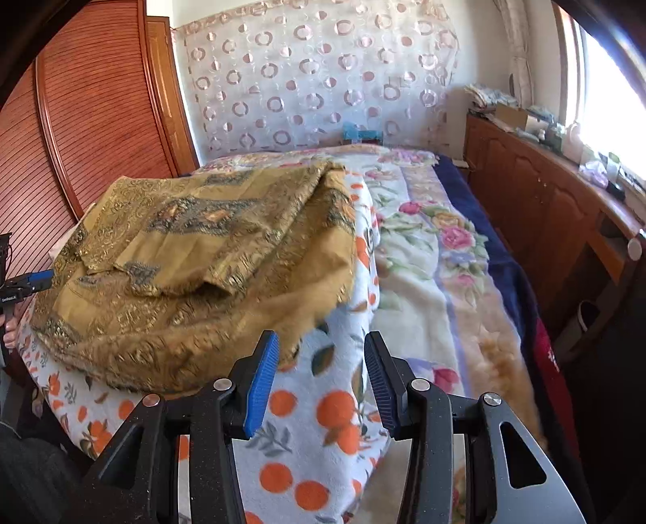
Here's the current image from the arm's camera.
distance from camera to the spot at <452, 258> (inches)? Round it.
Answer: 25 in.
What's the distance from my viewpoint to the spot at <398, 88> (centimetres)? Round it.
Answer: 147 cm.
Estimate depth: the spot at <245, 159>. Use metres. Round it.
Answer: 1.37 m.
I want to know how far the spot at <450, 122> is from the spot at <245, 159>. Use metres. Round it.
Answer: 1.57 m.
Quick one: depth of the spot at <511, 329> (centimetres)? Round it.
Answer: 44 cm.
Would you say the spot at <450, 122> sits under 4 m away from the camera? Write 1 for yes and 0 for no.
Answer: 1
